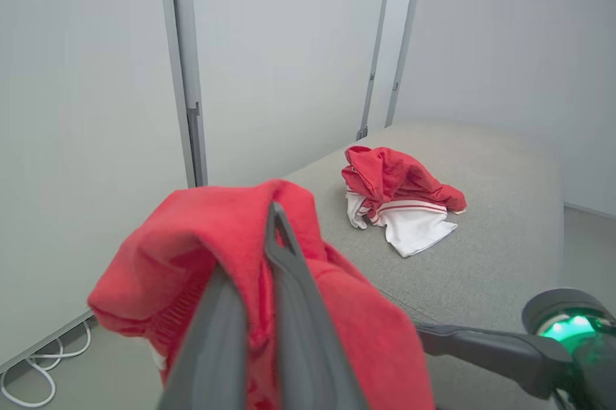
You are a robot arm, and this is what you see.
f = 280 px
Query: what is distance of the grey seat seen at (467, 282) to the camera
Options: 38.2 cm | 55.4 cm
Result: 38.2 cm
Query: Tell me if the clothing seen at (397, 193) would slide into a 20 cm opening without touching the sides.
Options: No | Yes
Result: Yes
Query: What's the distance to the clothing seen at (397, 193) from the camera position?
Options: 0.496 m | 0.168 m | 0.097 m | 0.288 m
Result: 0.496 m
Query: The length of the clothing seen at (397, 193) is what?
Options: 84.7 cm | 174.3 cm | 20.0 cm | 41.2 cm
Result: 20.0 cm
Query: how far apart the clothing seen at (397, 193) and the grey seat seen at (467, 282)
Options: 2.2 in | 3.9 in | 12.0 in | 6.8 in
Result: 6.8 in
